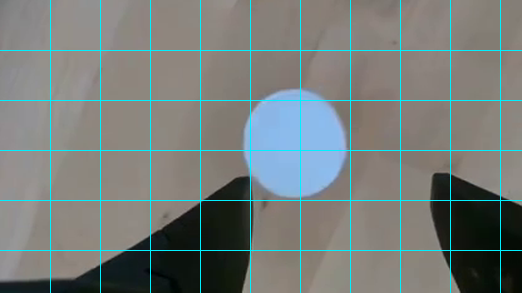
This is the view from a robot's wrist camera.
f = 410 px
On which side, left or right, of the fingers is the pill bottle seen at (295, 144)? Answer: left
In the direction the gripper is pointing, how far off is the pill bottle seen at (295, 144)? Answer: 28 millimeters
